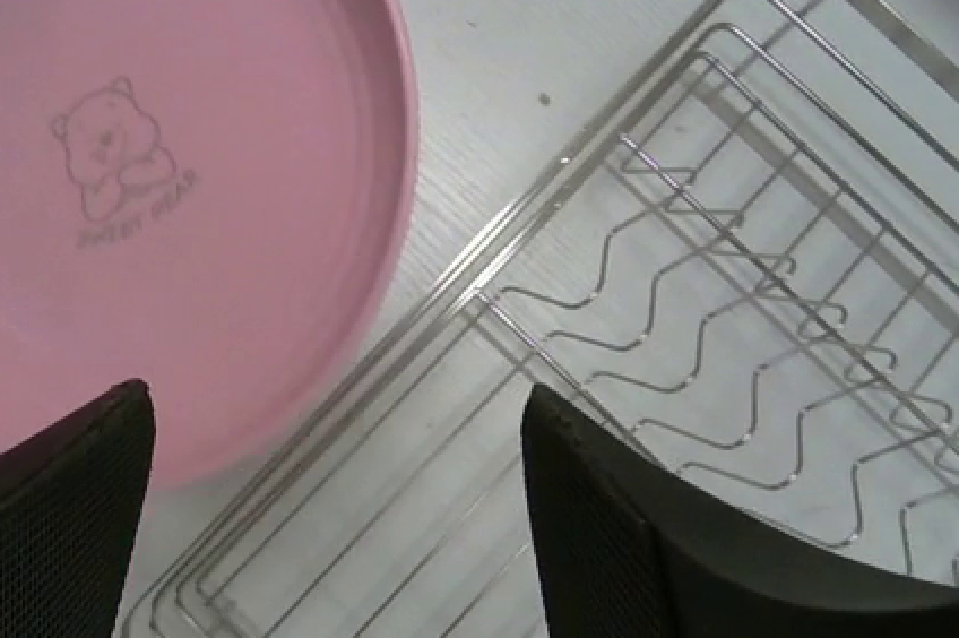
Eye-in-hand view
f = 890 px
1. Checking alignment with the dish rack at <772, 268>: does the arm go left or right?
right
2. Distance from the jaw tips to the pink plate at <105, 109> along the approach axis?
approx. 13.0 centimeters
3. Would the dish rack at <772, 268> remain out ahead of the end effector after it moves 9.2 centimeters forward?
yep
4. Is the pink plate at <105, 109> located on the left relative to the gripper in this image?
yep
